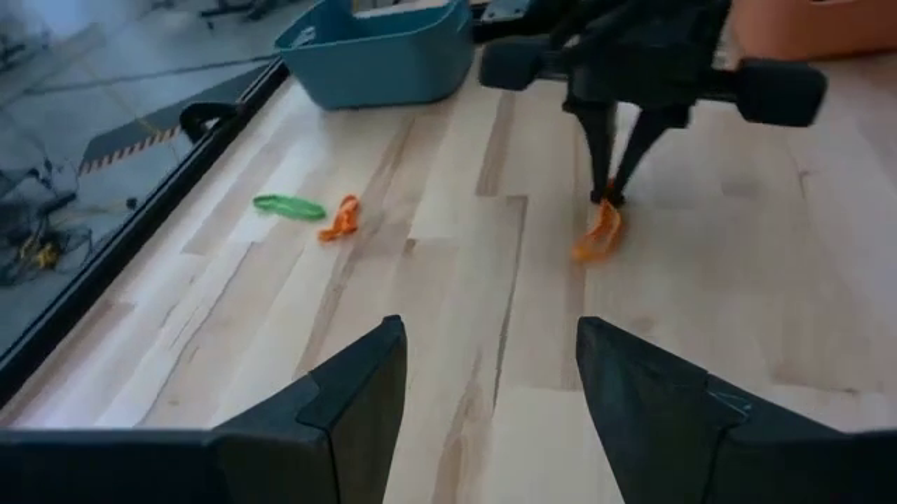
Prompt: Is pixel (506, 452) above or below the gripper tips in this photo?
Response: Below

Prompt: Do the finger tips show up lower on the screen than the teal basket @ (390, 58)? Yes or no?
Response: Yes

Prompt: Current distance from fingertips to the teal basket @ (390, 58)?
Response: 39.0 centimeters

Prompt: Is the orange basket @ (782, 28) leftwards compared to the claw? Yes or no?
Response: No

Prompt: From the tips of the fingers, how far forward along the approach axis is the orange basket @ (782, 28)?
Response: 29.7 centimeters

